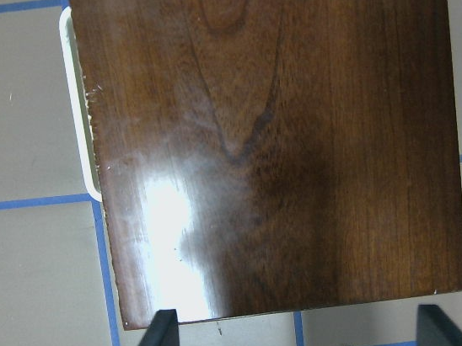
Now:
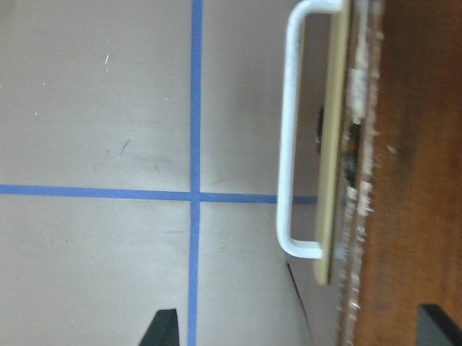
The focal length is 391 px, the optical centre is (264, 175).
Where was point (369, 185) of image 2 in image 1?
[90, 117]
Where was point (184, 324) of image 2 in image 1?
[104, 314]
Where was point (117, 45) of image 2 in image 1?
[17, 86]
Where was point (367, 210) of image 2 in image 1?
[93, 136]
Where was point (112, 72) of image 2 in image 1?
[15, 106]
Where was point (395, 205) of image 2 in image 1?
[113, 129]
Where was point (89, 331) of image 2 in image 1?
[26, 327]
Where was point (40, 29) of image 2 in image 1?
out of view
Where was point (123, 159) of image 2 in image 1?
[33, 173]
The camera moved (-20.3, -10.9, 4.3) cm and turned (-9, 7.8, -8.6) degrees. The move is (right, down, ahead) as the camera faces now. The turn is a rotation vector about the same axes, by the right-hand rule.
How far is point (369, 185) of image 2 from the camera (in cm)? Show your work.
Match in image 1: (90, 117)
Lens distortion: small
Without the rotation = (90, 117) rotated by (9, -7.8, 8.6) degrees = (29, 12)
Disparity in x = 29 − 369 = -340 px
Pixels from centre = 29 − 264 = -235 px
Depth = (focal length × move right − pixels from centre × move ahead) / disparity = (391 × (-20.3) − (-235) × 4.3) / (-340) = (-7937.3 − (-1010.5)) / (-340) = -6926.8 / (-340) = 20.4 cm
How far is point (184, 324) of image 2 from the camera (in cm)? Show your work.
Match in image 1: (104, 314)
Lens distortion: small
Without the rotation = (104, 314) rotated by (9, -7.8, 8.6) degrees = (30, 225)
Disparity in x = 30 − 184 = -154 px
Pixels from centre = 30 − 264 = -234 px
Depth = (focal length × move right − pixels from centre × move ahead) / disparity = (391 × (-20.3) − (-234) × 4.3) / (-154) = (-7937.3 − (-1006.2)) / (-154) = -6931.1 / (-154) = 45.0 cm
